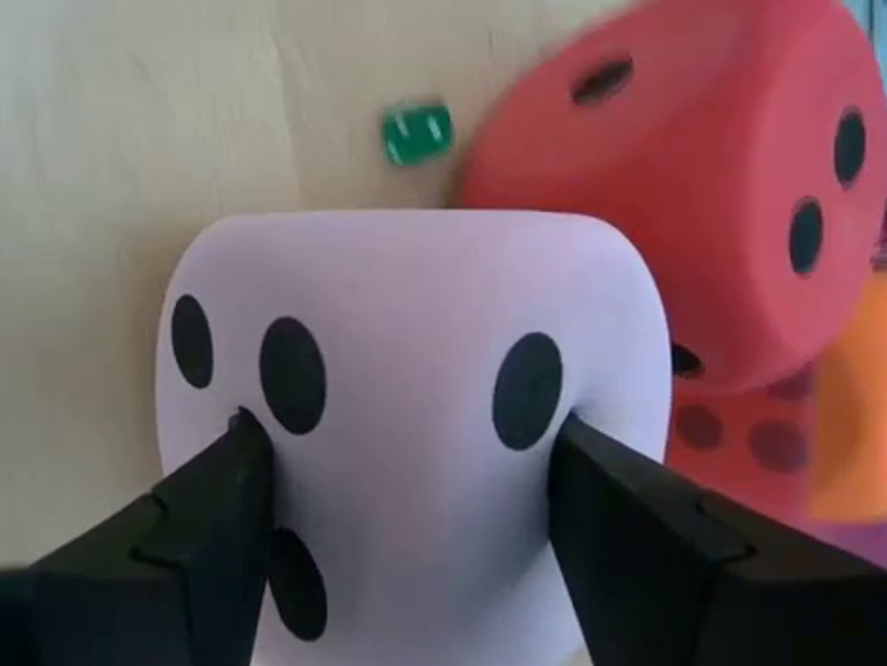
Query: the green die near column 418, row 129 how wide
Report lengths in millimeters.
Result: Best guess: 14 millimeters.
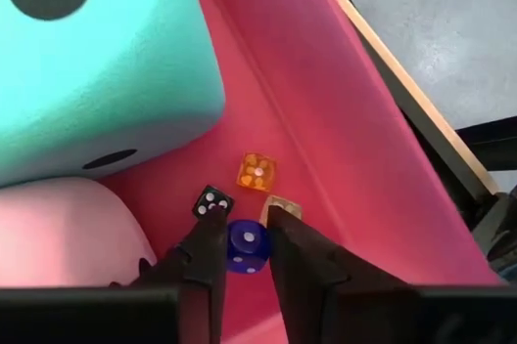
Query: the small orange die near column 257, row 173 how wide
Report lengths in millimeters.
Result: Best guess: 14 millimeters.
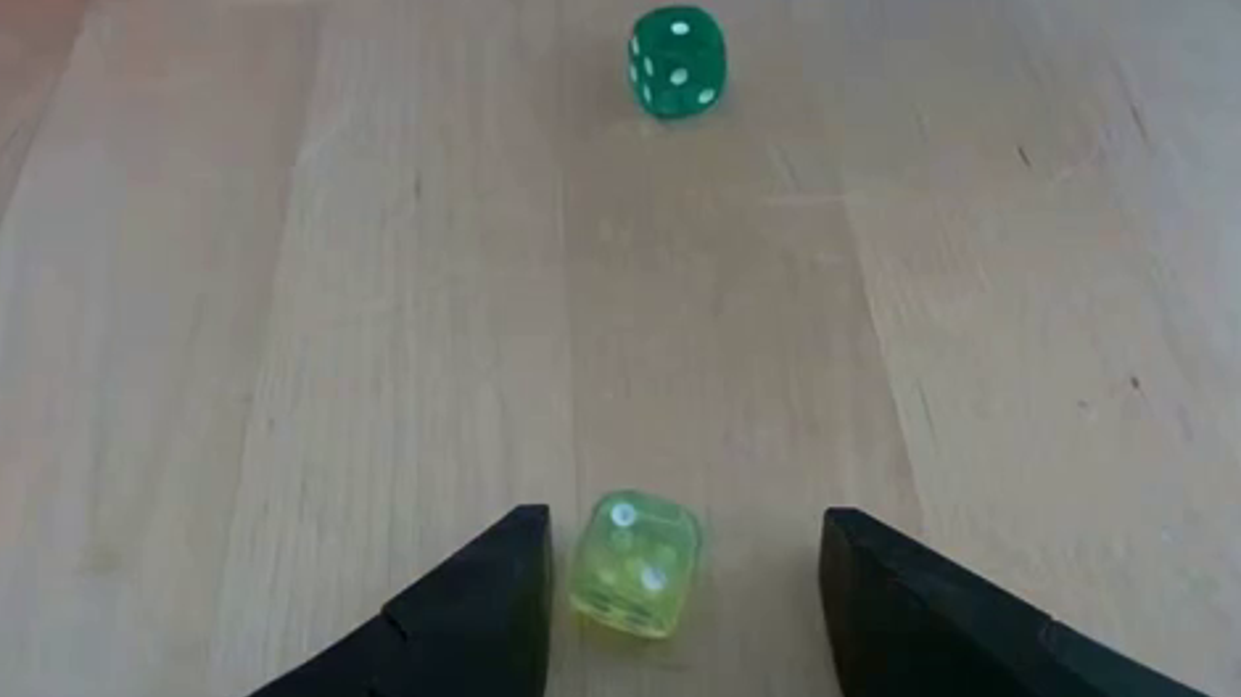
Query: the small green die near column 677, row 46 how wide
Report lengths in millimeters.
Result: Best guess: 17 millimeters.
